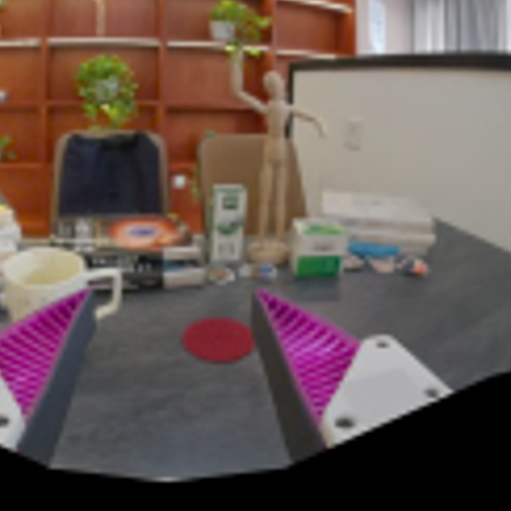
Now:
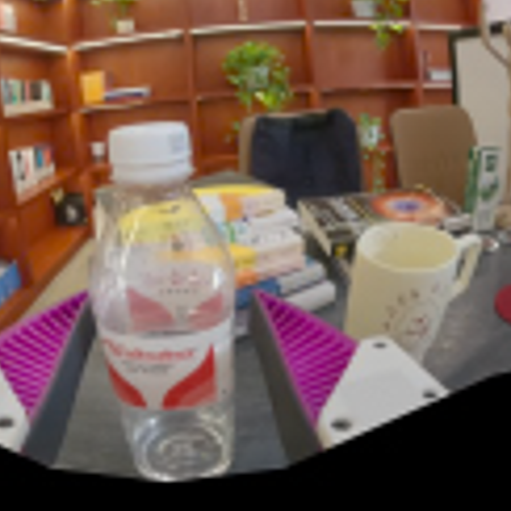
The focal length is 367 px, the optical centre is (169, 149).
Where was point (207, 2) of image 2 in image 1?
[70, 13]
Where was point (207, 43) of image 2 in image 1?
[64, 54]
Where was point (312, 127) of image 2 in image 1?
[118, 148]
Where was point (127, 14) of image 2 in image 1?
out of view
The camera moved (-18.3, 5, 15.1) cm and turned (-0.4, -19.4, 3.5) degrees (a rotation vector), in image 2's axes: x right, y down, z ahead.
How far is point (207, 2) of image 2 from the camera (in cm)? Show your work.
In image 1: (70, 13)
Lens distortion: too large to triangulate
Depth ~ 240.0 cm
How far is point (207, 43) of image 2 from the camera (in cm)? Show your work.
In image 1: (64, 54)
Lens distortion: too large to triangulate
Depth ~ 243.3 cm
